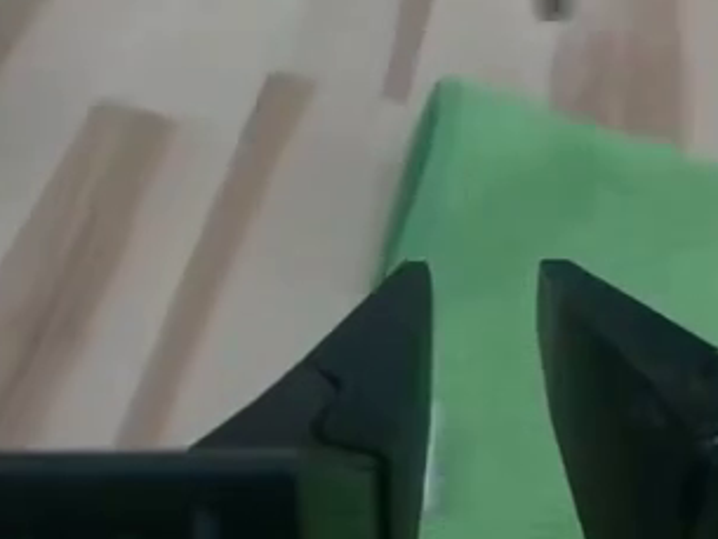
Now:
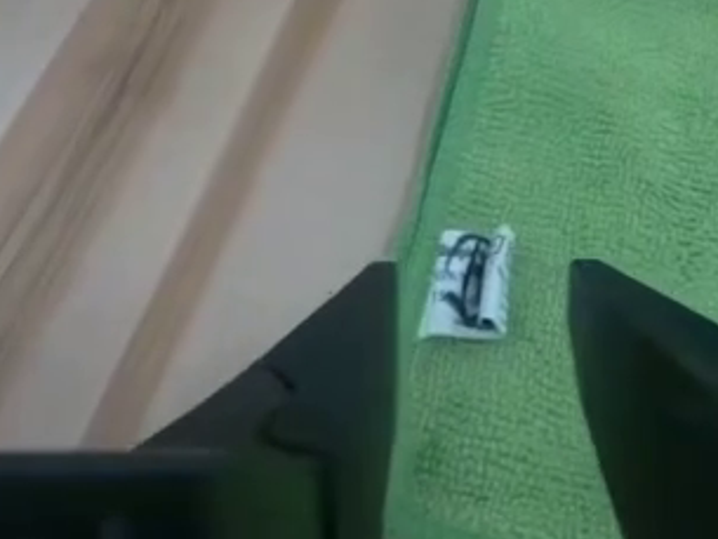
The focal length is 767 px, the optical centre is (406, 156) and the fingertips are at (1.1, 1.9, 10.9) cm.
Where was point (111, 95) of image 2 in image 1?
[27, 347]
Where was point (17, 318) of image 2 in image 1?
out of view
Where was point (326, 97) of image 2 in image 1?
[234, 325]
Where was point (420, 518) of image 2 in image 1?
out of view
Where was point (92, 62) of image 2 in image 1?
[8, 318]
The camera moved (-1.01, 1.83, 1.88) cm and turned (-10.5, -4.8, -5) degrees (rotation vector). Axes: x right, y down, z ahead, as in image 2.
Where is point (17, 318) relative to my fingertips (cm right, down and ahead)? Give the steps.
Same point in image 1: out of view, so can't triangulate
Depth by eye ~ 14.7 cm
Right of the camera = (x - centre x) * depth / focal length = (17 - 406) * 14.7 / 767 = -7.5 cm
Down from the camera = (y - centre y) * depth / focal length = (318 - 156) * 14.7 / 767 = 3.1 cm
From the fingertips = (right, down, depth) - fingertips = (-7.5, 3.1, 14.7) - (1.1, 1.9, 10.9) = (-8.6, 1.2, 3.8) cm
Would the fingertips close on that exact spot? no
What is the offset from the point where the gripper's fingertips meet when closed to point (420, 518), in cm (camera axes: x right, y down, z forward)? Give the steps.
Same point in image 1: out of view, so can't triangulate
Depth by eye ~ 14.1 cm
Right of the camera = (x - centre x) * depth / focal length = (420 - 406) * 14.1 / 767 = 0.3 cm
Down from the camera = (y - centre y) * depth / focal length = (518 - 156) * 14.1 / 767 = 6.7 cm
From the fingertips = (right, down, depth) - fingertips = (0.3, 6.7, 14.1) - (1.1, 1.9, 10.9) = (-0.8, 4.8, 3.2) cm
Would the fingertips close on that exact spot? no
